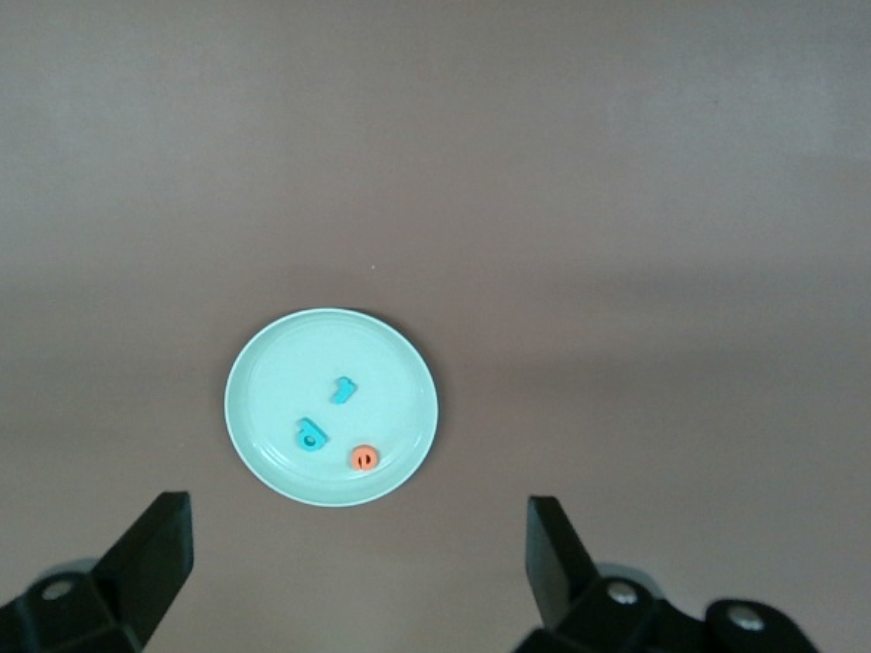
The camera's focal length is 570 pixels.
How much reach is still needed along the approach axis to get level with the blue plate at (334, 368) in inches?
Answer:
14.9 inches
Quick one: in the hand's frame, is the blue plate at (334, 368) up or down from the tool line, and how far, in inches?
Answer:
down: 1.9 inches
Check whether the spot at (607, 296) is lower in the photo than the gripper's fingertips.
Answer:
no
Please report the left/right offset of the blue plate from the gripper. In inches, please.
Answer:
left: 2.0 inches
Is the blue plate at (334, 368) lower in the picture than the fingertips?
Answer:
no
